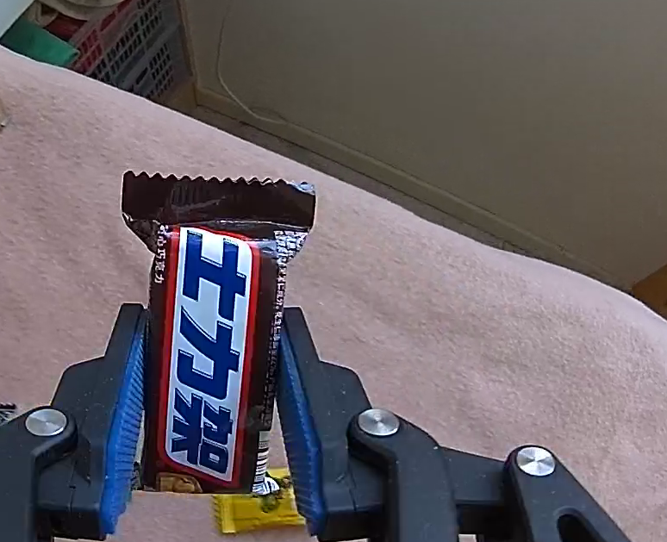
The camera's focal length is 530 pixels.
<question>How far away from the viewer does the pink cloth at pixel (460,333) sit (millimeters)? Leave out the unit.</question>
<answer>236</answer>
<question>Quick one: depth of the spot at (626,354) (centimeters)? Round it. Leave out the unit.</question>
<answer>24</answer>
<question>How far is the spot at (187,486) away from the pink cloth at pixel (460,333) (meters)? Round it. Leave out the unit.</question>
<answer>0.16</answer>
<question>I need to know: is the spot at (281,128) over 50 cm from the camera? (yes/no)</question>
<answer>Yes</answer>
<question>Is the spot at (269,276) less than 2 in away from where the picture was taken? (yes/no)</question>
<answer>No</answer>
